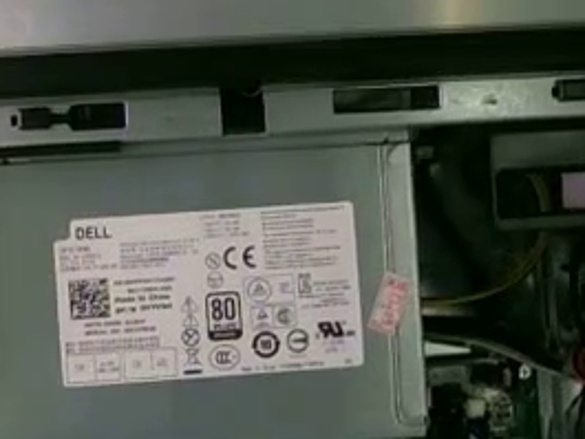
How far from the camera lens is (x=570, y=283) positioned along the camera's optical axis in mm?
392

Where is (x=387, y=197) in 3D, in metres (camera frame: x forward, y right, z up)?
(0.231, 0.024, 0.006)

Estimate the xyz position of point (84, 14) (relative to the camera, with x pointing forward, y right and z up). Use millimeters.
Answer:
(371, -90, 90)

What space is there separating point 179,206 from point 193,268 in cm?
1.6

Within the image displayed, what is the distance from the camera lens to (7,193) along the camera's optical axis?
0.703 ft

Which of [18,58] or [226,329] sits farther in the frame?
[226,329]

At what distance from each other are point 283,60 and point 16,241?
0.265 ft

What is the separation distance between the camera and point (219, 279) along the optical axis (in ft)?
0.736

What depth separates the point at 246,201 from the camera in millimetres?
225

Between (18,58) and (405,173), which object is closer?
(18,58)

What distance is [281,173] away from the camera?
22.6 cm

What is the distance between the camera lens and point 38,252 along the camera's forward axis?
0.709 feet

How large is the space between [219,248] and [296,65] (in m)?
0.050

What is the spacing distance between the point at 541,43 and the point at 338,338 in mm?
90

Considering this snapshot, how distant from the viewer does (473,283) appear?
390 millimetres

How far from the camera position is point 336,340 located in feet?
0.754

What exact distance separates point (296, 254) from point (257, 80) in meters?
0.046

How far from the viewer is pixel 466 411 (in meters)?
0.365

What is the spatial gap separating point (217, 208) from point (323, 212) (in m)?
0.027

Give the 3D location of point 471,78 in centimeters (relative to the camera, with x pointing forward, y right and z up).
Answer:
(22.6, 4.4, 3.5)
